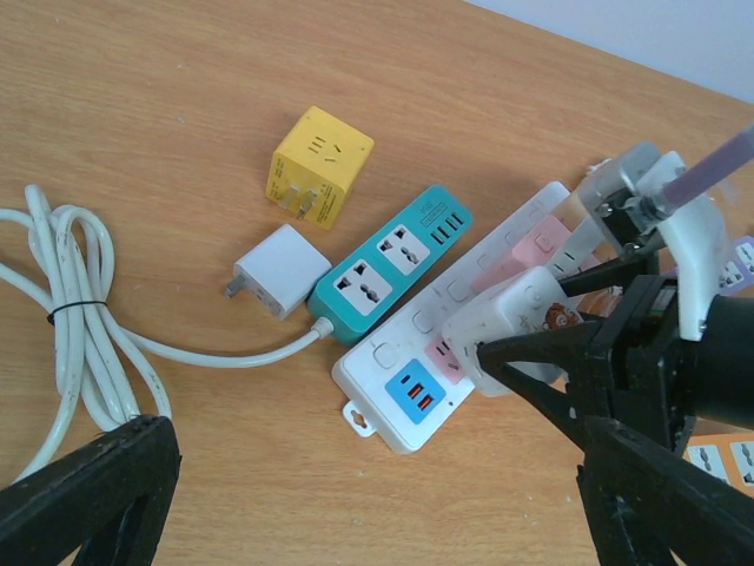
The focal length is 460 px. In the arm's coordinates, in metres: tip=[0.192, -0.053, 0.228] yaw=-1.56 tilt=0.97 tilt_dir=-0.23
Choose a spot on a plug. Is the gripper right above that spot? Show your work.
Plug: at (284, 268)
Spot straight below the gripper: (256, 488)
Offset right in the picture ≈ -0.001 m
Offset up in the picture ≈ 0.140 m
Picture right, in the arm's axes = (cos(yaw), sin(yaw)) = (cos(-1.56), sin(-1.56)) = (0.011, -1.000)
Picture up, in the arm's axes = (-sin(yaw), cos(yaw)) = (1.000, 0.011)
Move = offset right × picture right + offset up × picture up = -0.001 × (0.011, -1.000) + 0.140 × (1.000, 0.011) = (0.140, 0.003) m
Target = tip + move = (0.192, -0.053) + (0.140, 0.003) = (0.332, -0.050) m
Length of the move = √(0.140² + 0.003²) = 0.140 m
Lined up (within 0.02 m)? 0.140 ≥ 0.02, so no
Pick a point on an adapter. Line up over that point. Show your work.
Adapter: at (372, 277)
Spot straight below the gripper: (256, 488)
Offset right in the picture ≈ 0.063 m
Offset up in the picture ≈ 0.142 m
Picture right, in the arm's axes = (cos(yaw), sin(yaw)) = (cos(-1.56), sin(-1.56)) = (0.011, -1.000)
Picture up, in the arm's axes = (-sin(yaw), cos(yaw)) = (1.000, 0.011)
Move = offset right × picture right + offset up × picture up = 0.063 × (0.011, -1.000) + 0.142 × (1.000, 0.011) = (0.143, -0.061) m
Target = tip + move = (0.192, -0.053) + (0.143, -0.061) = (0.335, -0.114) m
Length of the move = √(0.143² + (-0.061)²) = 0.155 m
Already lined up (within 0.02 m)? 0.155 ≥ 0.02, so no
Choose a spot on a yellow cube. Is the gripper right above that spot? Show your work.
Yellow cube: at (321, 158)
Spot straight below the gripper: (256, 488)
Offset right in the picture ≈ 0.011 m
Offset up in the picture ≈ 0.216 m
Picture right, in the arm's axes = (cos(yaw), sin(yaw)) = (cos(-1.56), sin(-1.56)) = (0.011, -1.000)
Picture up, in the arm's axes = (-sin(yaw), cos(yaw)) = (1.000, 0.011)
Move = offset right × picture right + offset up × picture up = 0.011 × (0.011, -1.000) + 0.216 × (1.000, 0.011) = (0.216, -0.009) m
Target = tip + move = (0.192, -0.053) + (0.216, -0.009) = (0.408, -0.062) m
Length of the move = √(0.216² + (-0.009)²) = 0.216 m
Lined up (within 0.02 m)? 0.216 ≥ 0.02, so no
